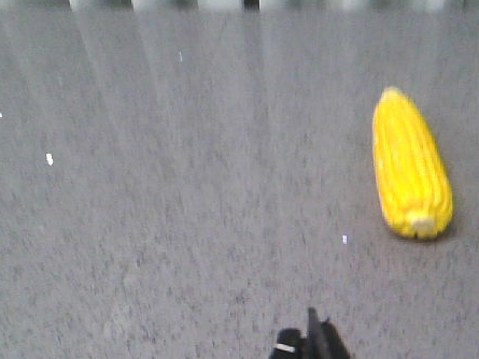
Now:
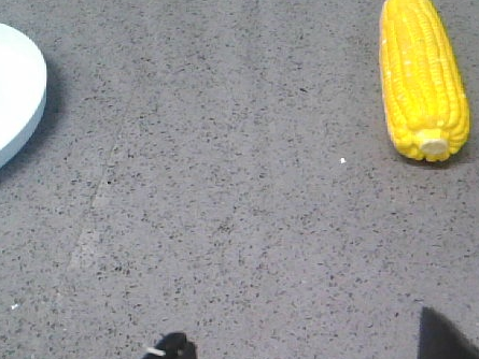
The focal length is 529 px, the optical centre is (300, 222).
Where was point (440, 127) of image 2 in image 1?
[427, 208]
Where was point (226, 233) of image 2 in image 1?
[241, 303]
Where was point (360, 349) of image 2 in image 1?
out of view
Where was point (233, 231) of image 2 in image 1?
[247, 301]
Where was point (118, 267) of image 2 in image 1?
[145, 335]
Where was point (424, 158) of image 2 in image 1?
[416, 235]
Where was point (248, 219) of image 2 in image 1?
[260, 290]
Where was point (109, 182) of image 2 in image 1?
[137, 262]
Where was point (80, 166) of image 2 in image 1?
[113, 249]
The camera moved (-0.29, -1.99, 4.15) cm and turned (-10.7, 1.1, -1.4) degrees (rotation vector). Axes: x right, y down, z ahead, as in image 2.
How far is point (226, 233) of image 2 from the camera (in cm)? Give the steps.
Same point in image 1: (241, 303)
Lens distortion: small
With the camera's turn undone = (241, 303) rotated by (10.7, -1.1, 1.4) degrees = (231, 202)
Disparity in y = 202 - 233 = -31 px
Pixels from centre = 202 - 222 = -20 px
Depth = (focal length * move down - pixels from centre * move ahead) / disparity = (529 * (-1.99) - (-20) * 4.15) / (-31) = (-1052.71 - (-83)) / (-31) = -969.71 / (-31) = 31.3 cm
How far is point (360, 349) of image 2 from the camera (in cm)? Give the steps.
Same point in image 1: out of view, so can't triangulate
Depth: about 27.7 cm
